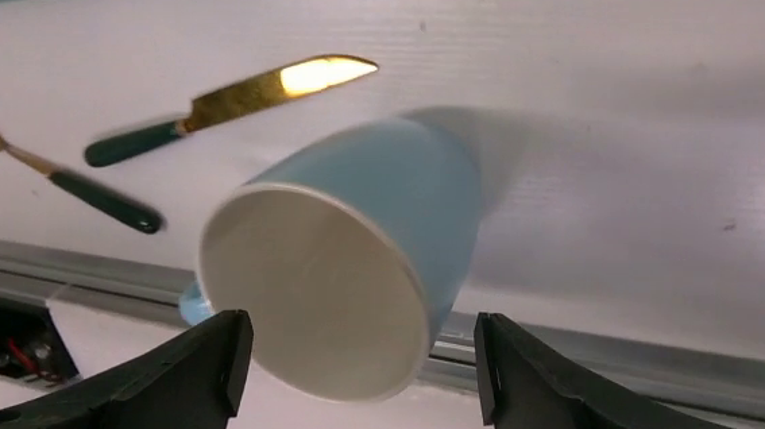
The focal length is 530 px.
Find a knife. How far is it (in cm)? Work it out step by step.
Position in the image: (286, 84)
Edge pixels: (223, 88), (233, 118)
Size in the image = √((233 - 223)² + (118 - 88)²) = 32 px
Actual size ≈ 1.5 cm
Distance from the camera = focal length · actual size / size in the image = 530 · 1.5 / 32 = 24.8 cm
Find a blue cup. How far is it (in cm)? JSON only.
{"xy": [340, 247], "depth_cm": 21.0}
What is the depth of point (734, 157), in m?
0.19
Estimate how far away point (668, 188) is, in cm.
20.2
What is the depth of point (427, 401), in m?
0.30
